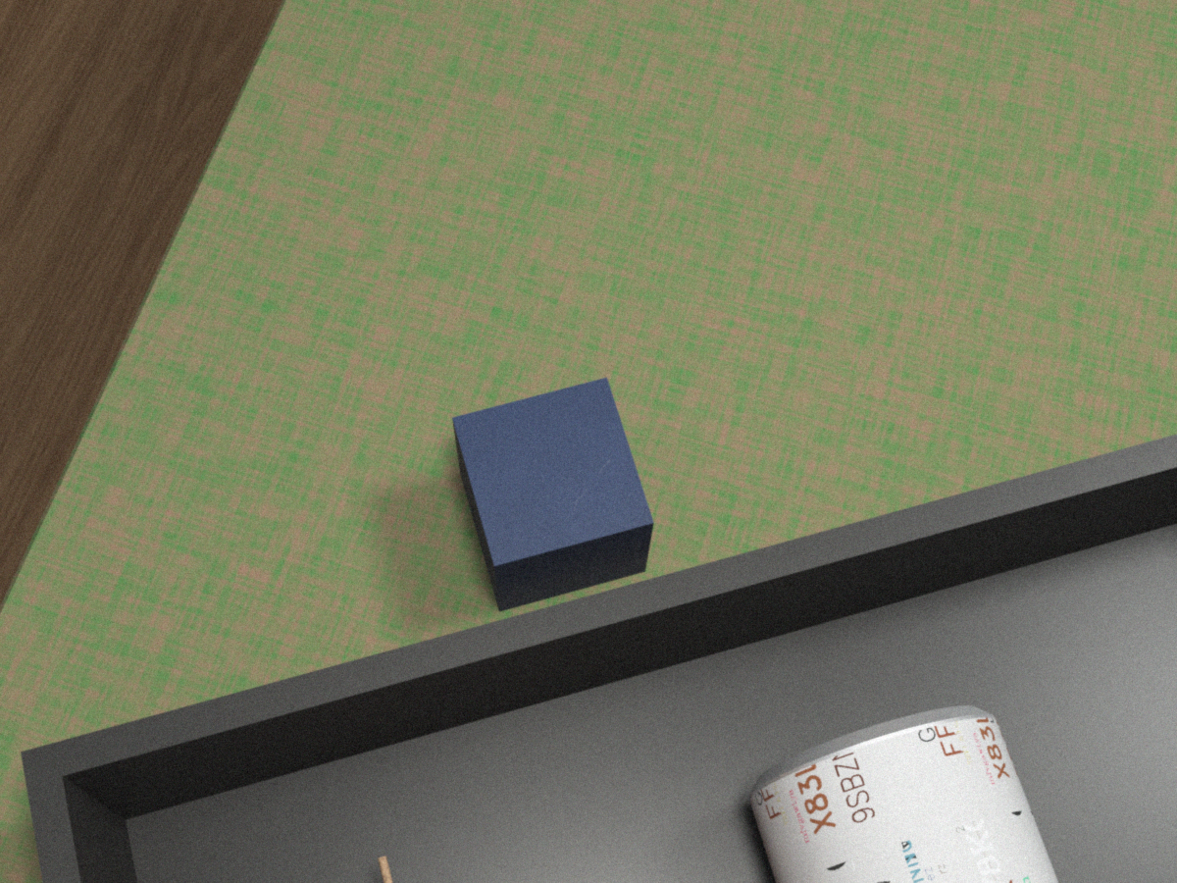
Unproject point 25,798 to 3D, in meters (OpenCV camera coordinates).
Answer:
(-0.172, 0.109, 0.519)

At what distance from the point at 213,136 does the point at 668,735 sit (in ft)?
2.935

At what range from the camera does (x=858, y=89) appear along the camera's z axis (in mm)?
618

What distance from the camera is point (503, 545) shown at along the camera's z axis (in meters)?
0.500

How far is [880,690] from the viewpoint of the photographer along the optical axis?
533 millimetres

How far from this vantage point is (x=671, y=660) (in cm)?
52.8

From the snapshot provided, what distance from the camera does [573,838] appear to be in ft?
1.688

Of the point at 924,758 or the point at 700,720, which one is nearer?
the point at 924,758

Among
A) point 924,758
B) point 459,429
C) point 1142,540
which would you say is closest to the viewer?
point 924,758

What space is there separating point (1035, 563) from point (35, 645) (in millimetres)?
321

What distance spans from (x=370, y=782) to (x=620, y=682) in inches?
3.27

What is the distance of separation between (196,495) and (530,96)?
0.616 feet

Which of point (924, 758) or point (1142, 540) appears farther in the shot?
point (1142, 540)

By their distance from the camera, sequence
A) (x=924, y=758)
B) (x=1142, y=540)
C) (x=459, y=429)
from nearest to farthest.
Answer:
(x=924, y=758) < (x=459, y=429) < (x=1142, y=540)

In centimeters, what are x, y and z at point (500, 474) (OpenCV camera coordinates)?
(-2.6, 1.0, 50.8)

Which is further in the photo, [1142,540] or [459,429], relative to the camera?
[1142,540]

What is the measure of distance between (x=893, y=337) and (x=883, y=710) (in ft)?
0.428

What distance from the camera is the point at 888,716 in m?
0.530

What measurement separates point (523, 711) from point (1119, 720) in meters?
0.187

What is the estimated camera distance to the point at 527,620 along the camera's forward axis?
1.526 feet

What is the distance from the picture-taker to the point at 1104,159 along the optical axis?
609 millimetres

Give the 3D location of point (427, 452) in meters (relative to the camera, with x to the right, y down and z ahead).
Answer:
(-0.054, 0.004, 0.563)

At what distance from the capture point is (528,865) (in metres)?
0.511
